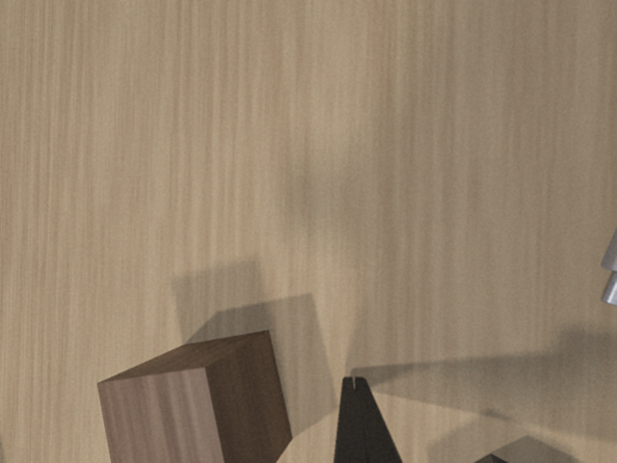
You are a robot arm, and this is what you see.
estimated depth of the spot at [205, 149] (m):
0.117
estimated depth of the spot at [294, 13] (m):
0.107
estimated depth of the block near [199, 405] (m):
0.080
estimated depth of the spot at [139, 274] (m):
0.126
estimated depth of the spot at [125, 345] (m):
0.128
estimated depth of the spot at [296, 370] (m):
0.107
